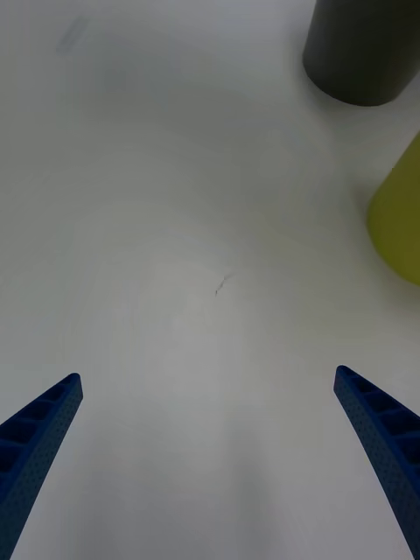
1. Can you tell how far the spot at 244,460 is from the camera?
30 cm
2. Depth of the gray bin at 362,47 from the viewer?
42 cm
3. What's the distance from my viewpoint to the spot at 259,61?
50 cm
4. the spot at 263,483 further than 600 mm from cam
No
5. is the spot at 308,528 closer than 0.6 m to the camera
Yes
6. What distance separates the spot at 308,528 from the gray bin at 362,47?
53 cm
